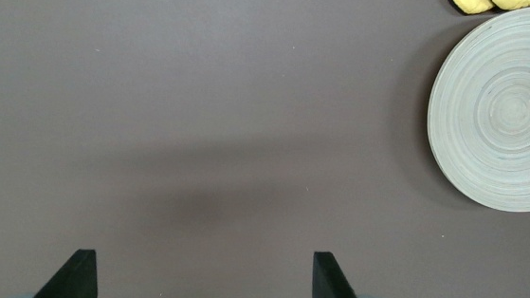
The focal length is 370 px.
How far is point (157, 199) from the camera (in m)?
0.55
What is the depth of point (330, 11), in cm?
52.6
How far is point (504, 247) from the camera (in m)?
0.59
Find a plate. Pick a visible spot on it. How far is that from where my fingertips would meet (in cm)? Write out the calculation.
Where the fingertips would meet: at (206, 259), depth ~ 16.4 cm
Plate: at (478, 120), depth ~ 54.1 cm
Ahead = object depth - fingertip depth = 54.1 - 16.4 = 37.7 cm
Right of the fingertips ~ 38.0 cm
Down from the fingertips ~ -6.2 cm
Total distance = sqrt(ahead**2 + right**2 + down**2) = sqrt(37.7**2 + 38.0**2 + (-6.2)**2) = 53.9 cm
